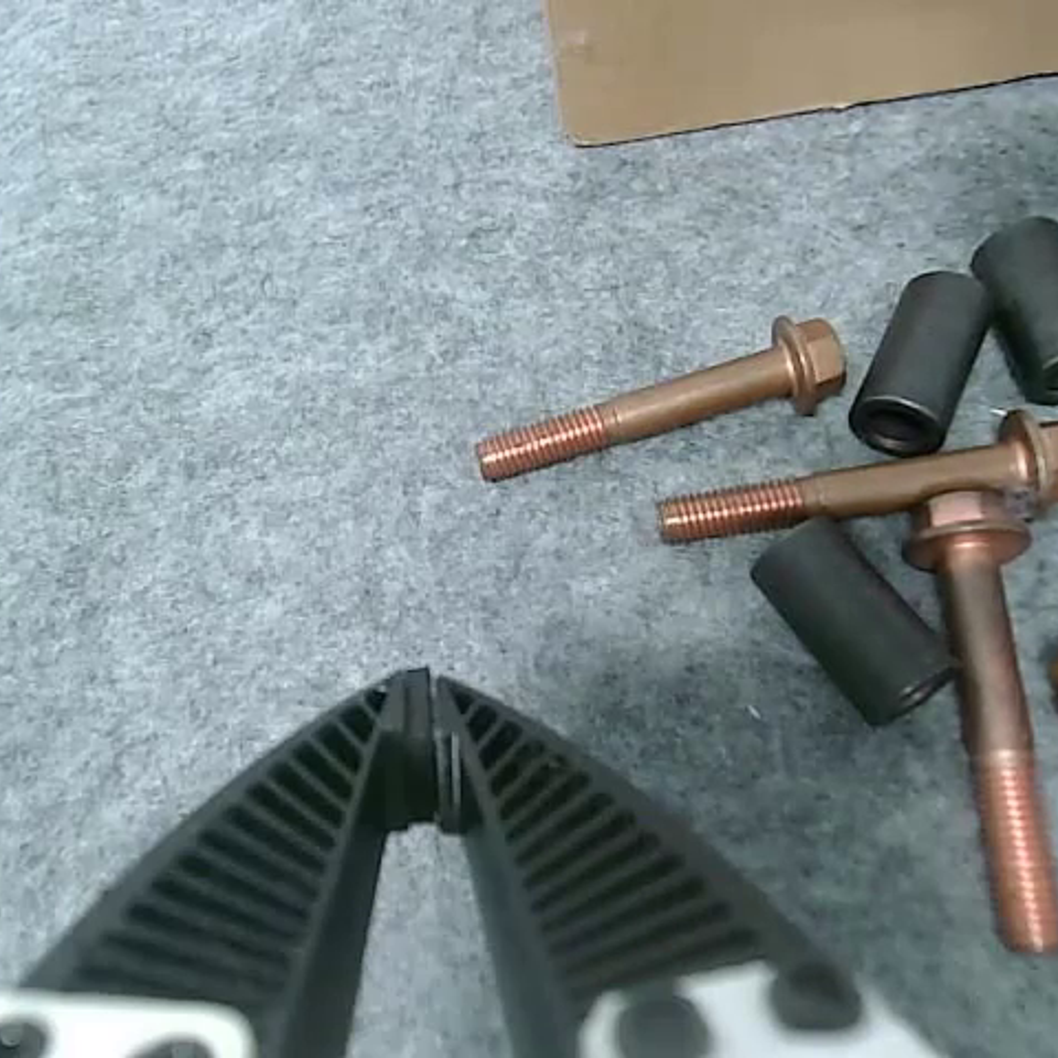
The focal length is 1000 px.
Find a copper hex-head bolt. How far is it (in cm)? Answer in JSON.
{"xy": [968, 534], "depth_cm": 14.2}
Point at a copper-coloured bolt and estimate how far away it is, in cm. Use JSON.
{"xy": [801, 369], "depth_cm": 15.7}
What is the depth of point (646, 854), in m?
0.094
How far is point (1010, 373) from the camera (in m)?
0.168
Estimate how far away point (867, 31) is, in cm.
19.2
